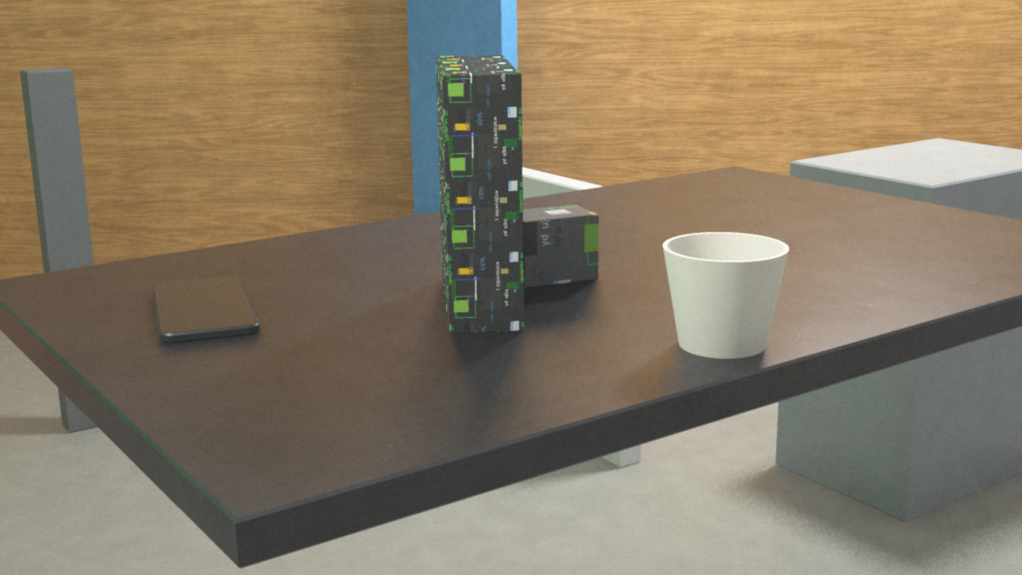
Along the camera's viewing axis, the box @ (560,245) is 108.7 centimetres out.
The z-distance from the camera to the point at (530,287) is 108.6 centimetres.
From where the picture was taken, the point at (95,106) is about 387.3 centimetres away.
The point at (520,189) appears at a camera distance of 93.4 centimetres.
The vector from the point at (102,85) to the cup @ (724,291) has a length of 337.3 centimetres.
When the point at (463,235) and the point at (437,208) are compared by camera distance, the farther is the point at (437,208).
The depth at the cup @ (724,291) is 87.2 centimetres.
As the crow flies, the point at (437,208) to the box @ (560,245) is 277.0 centimetres.
